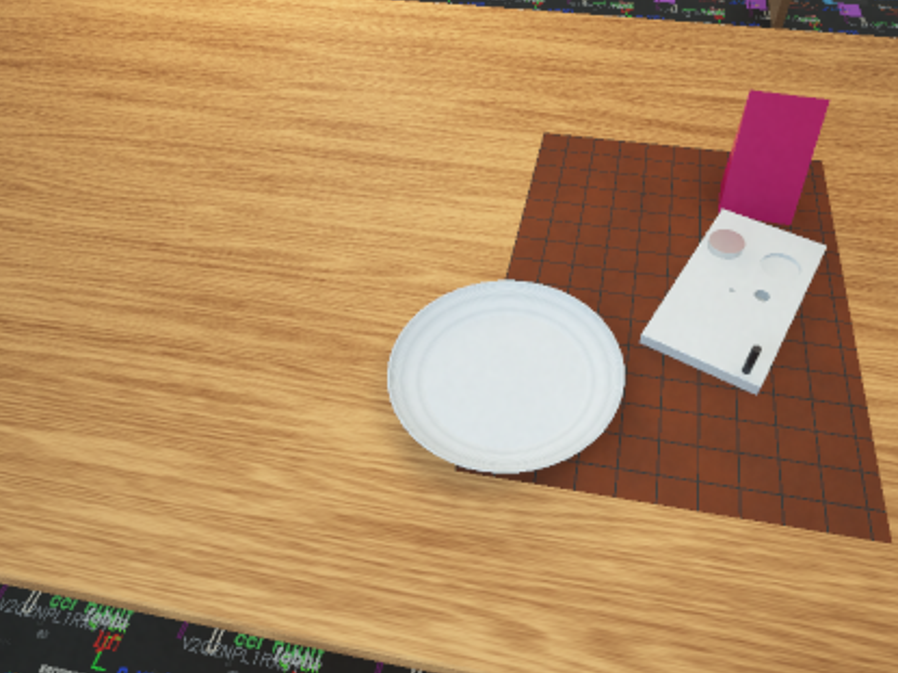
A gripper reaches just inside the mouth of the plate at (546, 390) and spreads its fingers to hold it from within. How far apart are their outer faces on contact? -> Approximately 7.1 in
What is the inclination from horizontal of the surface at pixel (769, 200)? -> Approximately 65 degrees
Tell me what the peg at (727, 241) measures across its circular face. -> Approximately 1.3 in
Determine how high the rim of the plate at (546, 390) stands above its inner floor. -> Approximately 0.6 in
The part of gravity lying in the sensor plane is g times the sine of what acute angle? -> Approximately 39 degrees
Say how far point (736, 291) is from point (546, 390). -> Approximately 7.7 in
